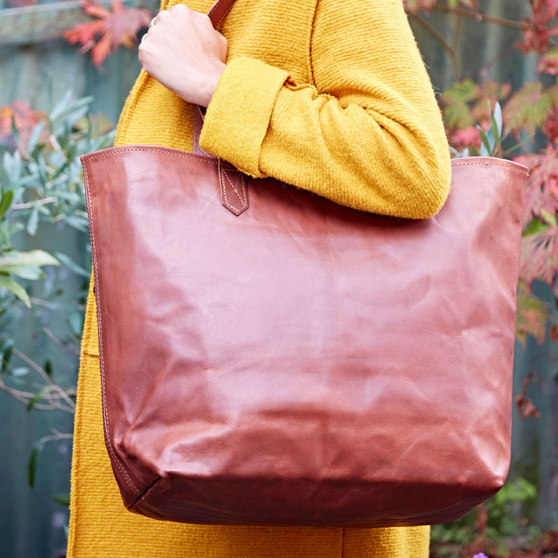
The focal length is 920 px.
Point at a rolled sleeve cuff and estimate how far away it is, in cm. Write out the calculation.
Location: (242, 113)
Edge pixels: (228, 161), (256, 60)
Apparent size = sqrt((256 - 228)^2 + (161 - 60)^2) = 105 px
Real size ≈ 11.5 cm
Depth = focal length * real size / apparent size = 920 * 11.5 / 105 = 100.8 cm
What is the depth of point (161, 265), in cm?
100.1
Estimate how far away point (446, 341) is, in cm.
103.3
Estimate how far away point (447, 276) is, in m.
1.047
